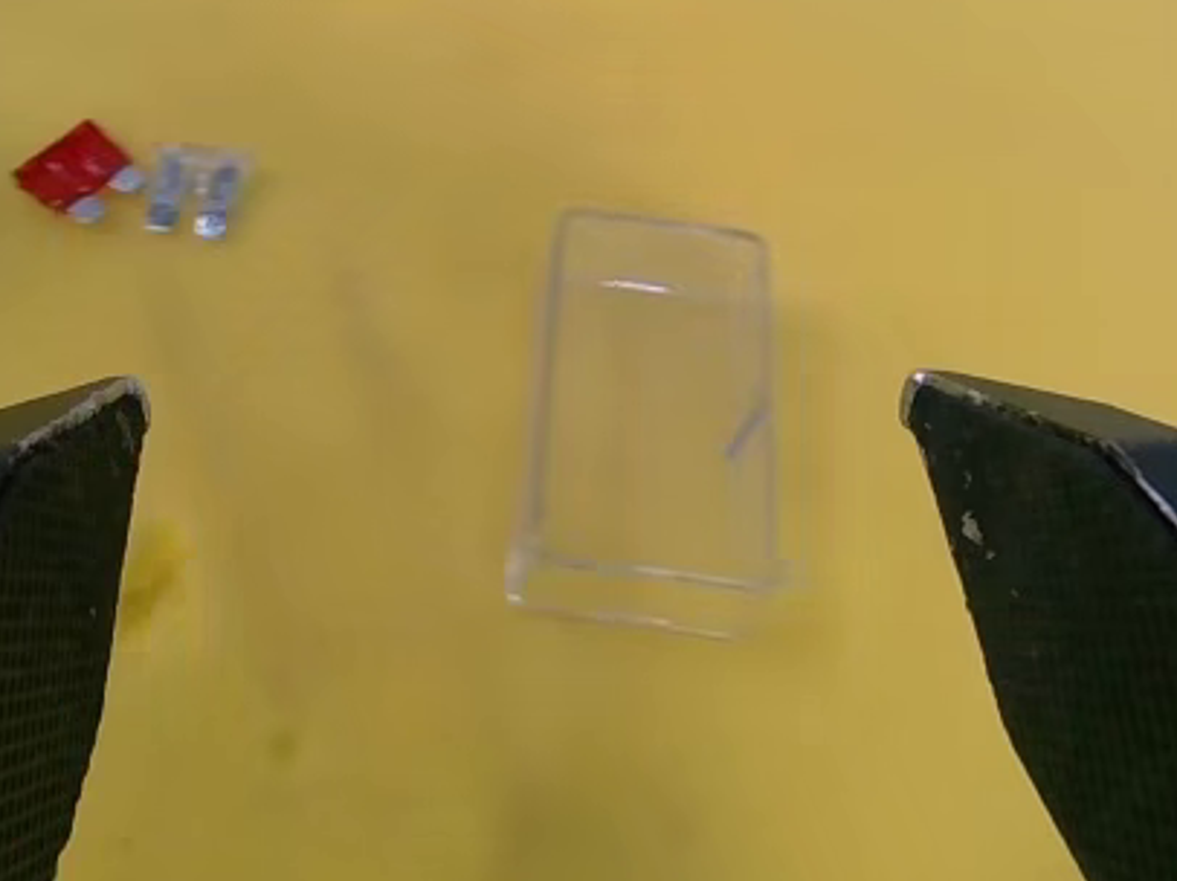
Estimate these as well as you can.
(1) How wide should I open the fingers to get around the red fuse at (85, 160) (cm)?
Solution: 1.7 cm
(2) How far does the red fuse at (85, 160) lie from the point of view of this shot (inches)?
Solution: 8.3 in
